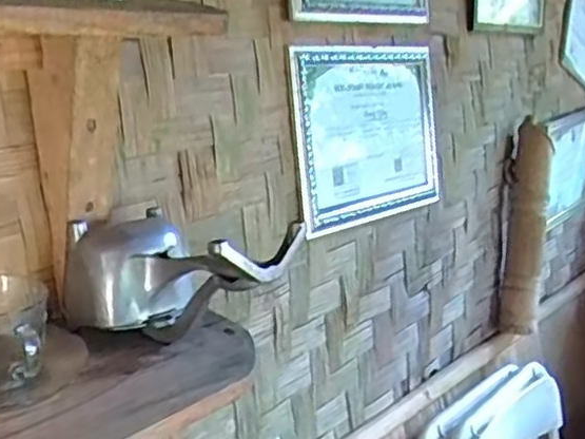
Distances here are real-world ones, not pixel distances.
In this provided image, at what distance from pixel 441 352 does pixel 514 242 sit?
312 mm

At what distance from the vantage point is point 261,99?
2.957 ft

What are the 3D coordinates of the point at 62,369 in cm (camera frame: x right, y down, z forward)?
(-19.3, 12.6, 59.9)

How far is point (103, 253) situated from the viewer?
643 mm

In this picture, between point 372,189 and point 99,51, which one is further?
point 372,189

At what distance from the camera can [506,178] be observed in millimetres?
1439

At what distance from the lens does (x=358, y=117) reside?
1057 mm

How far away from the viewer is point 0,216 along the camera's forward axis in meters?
0.647

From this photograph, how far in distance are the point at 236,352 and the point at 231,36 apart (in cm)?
39.7

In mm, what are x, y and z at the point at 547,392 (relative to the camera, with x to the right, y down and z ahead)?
(509, 344, 1396)

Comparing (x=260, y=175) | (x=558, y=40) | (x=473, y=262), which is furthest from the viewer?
(x=558, y=40)

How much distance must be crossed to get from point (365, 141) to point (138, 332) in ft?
1.723

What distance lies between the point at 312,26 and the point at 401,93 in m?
0.215

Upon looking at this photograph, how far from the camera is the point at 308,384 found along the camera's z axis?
101.5 centimetres

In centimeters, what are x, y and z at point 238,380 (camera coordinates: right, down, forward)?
(-4.7, 14.0, 61.7)

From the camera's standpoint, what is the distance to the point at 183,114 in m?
0.804

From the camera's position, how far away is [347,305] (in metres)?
1.076

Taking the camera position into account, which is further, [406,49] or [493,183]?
[493,183]

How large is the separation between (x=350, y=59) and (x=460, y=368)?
0.650m

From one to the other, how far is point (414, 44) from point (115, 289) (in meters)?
0.730

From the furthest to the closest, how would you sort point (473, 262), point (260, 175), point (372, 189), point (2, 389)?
1. point (473, 262)
2. point (372, 189)
3. point (260, 175)
4. point (2, 389)

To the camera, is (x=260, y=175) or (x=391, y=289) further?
(x=391, y=289)

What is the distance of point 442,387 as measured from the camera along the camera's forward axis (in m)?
1.289
